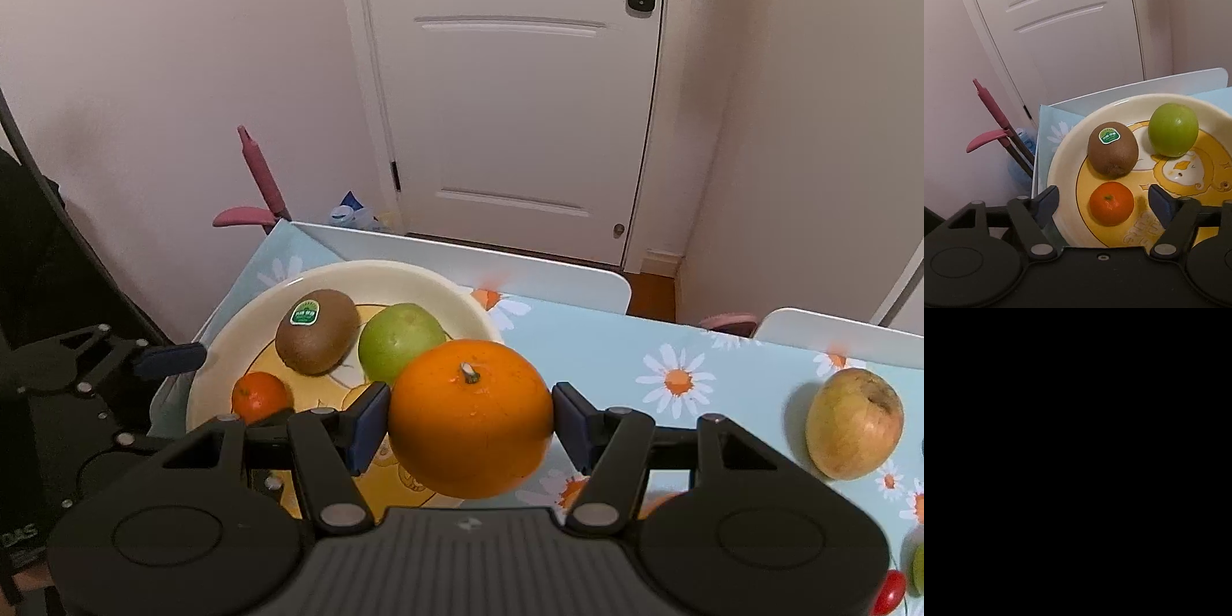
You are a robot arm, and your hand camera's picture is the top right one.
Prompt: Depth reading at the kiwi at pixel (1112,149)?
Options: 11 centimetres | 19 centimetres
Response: 19 centimetres

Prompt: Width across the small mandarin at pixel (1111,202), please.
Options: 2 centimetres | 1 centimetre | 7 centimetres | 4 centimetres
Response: 4 centimetres

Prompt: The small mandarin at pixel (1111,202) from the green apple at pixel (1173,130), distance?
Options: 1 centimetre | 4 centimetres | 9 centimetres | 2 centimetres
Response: 9 centimetres

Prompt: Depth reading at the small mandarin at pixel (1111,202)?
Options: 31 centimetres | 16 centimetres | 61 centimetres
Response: 16 centimetres

